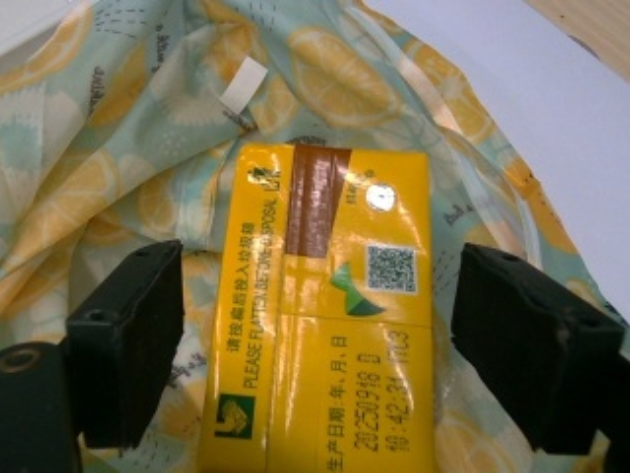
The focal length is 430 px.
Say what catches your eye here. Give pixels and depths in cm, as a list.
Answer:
- yellow carton [317, 316]: 7.7 cm

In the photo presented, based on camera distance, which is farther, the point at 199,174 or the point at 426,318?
the point at 199,174

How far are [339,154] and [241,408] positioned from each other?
0.170ft

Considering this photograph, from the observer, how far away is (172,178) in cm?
16.5

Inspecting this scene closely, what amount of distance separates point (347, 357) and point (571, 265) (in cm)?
13.8

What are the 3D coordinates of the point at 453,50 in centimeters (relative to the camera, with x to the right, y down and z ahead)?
(7.5, -10.1, 24.0)

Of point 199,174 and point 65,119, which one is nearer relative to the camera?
point 65,119

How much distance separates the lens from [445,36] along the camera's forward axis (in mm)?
242

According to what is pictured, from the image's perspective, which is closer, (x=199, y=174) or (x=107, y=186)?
(x=107, y=186)

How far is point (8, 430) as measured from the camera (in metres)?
0.046

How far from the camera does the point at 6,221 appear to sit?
0.403 ft

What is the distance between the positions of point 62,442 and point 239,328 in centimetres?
3.4

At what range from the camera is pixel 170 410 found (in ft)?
0.535

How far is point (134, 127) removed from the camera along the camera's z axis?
5.72 inches

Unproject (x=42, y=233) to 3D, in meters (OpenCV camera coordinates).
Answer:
(-0.089, -0.001, 0.131)

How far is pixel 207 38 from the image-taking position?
16.6 centimetres

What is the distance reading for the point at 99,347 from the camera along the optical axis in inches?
2.46

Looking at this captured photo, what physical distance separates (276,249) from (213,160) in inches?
4.04
